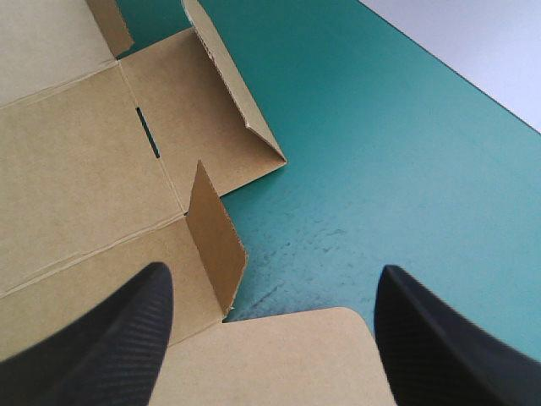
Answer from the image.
Quick one: lateral offset from the jaws to the box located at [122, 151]? Tell me briefly. Close to 14.1 cm to the left.
Going 40 cm along the direction the fingers point: short of the box still? (yes/no) No
